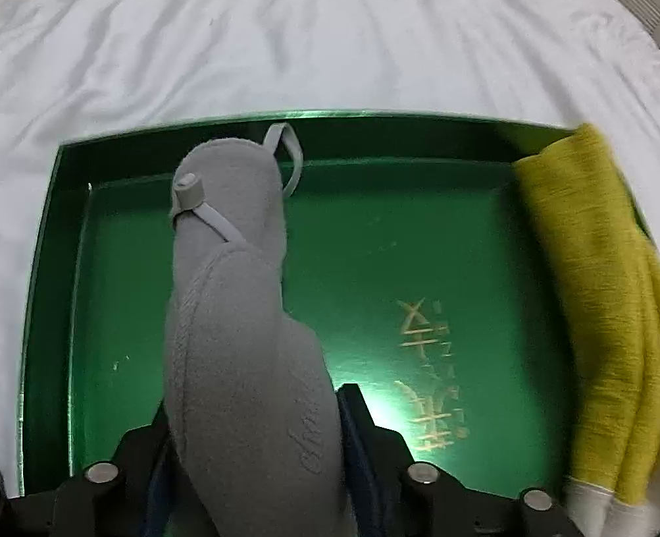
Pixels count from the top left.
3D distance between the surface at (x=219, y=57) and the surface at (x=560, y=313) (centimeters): 23.3
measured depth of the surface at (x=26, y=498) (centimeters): 5.8
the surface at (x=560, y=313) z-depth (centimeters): 18.1
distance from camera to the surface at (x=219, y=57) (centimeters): 21.6
